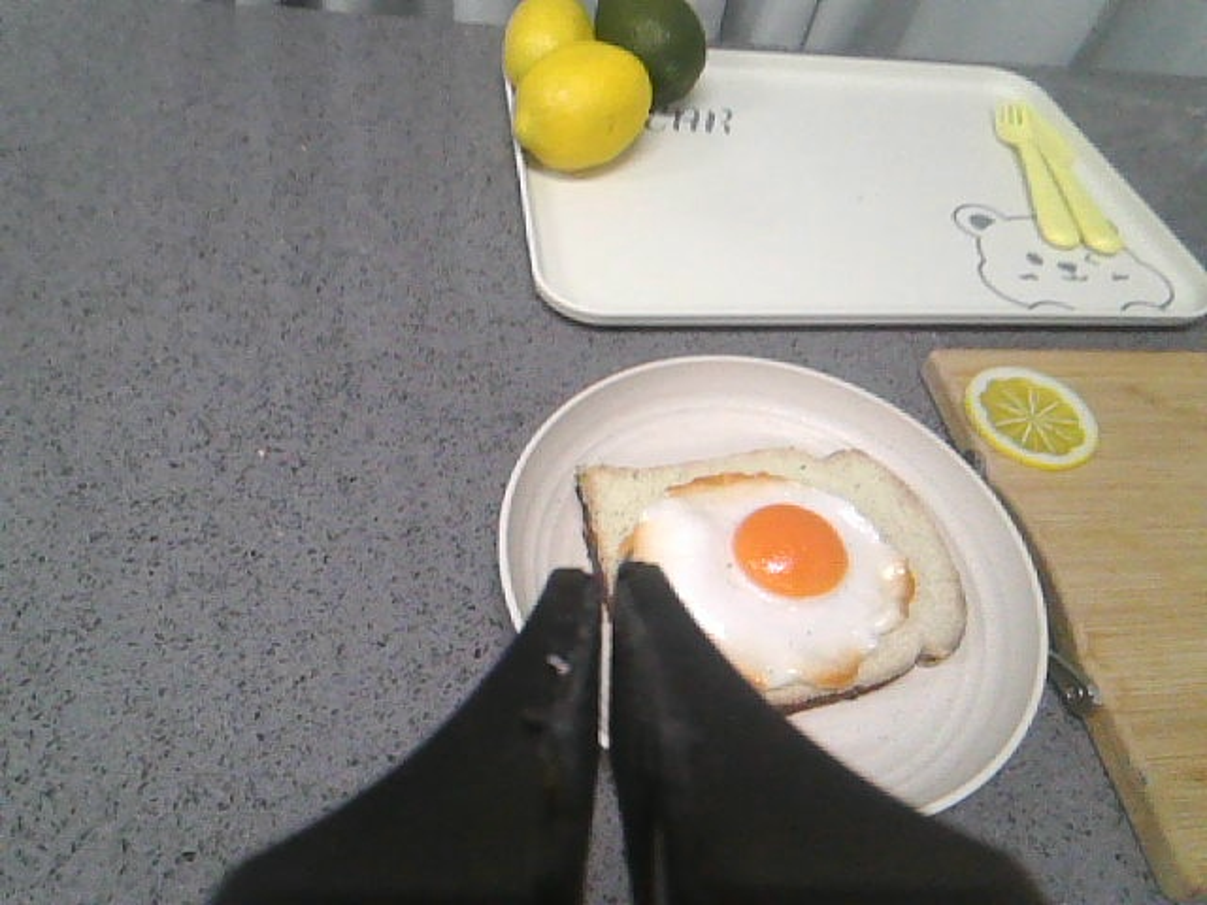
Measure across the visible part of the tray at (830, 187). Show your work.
Physical size ≈ 37.2 cm
Opposite edges: (521, 186), (1130, 188)
Apparent size = √((1130 - 521)² + (188 - 186)²) = 609 px
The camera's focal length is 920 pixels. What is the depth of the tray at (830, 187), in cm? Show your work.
Distance = focal length · physical size / apparent size = 920 · 37.2 / 609 = 56.2 cm
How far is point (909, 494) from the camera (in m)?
0.371
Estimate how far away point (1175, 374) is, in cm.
45.3
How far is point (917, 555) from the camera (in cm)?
35.3
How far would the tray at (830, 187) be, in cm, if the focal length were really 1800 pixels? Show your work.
Distance = focal length · physical size / apparent size = 1800 · 37.2 / 609 = 110.0 cm
